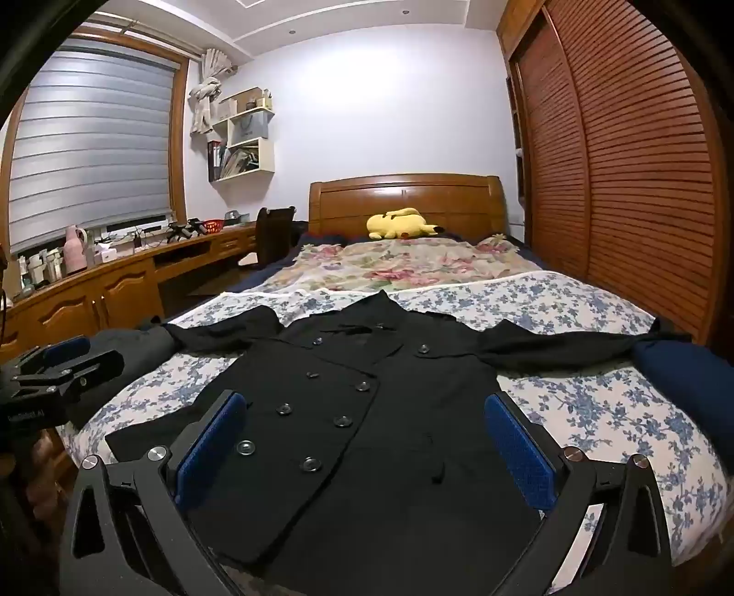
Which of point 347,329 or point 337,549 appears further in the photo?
point 347,329

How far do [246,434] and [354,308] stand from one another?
17.57 inches

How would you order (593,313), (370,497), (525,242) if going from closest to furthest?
(370,497), (593,313), (525,242)

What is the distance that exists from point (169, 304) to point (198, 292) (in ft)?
0.639

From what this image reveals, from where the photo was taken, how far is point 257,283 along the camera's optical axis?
1161mm

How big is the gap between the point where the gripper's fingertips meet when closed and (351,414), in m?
0.253

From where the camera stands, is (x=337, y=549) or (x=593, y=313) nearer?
(x=337, y=549)

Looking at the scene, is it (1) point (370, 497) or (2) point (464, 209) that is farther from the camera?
(2) point (464, 209)

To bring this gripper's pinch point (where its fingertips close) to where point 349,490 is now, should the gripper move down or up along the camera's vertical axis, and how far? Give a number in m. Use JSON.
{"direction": "down", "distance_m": 0.133}

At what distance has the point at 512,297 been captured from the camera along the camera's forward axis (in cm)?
72.2

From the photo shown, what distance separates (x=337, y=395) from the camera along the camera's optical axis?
40.7 cm

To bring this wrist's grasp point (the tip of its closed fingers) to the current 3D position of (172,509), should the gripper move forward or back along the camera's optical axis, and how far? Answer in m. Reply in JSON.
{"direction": "back", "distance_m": 0.086}

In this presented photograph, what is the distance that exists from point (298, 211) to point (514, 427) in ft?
7.502

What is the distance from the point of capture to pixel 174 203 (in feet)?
5.270

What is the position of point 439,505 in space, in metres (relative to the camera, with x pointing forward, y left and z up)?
(0.205, -0.066, -0.173)

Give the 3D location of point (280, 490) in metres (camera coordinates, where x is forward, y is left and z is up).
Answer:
(0.229, 0.083, -0.173)

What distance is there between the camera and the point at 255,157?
1853 millimetres

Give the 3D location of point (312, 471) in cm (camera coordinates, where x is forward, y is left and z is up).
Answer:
(25.3, 5.4, -16.1)

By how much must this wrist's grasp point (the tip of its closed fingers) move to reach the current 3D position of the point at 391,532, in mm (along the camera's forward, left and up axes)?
(54, -20, -146)

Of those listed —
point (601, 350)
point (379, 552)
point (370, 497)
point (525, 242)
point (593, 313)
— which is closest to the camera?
point (379, 552)

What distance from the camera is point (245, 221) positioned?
220.6cm

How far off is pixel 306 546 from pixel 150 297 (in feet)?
4.638

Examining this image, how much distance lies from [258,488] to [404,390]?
250mm

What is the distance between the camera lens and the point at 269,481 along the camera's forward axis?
0.241 m

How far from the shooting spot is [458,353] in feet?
1.569

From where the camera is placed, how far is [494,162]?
172.5 cm

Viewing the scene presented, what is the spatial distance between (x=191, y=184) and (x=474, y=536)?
2463 mm
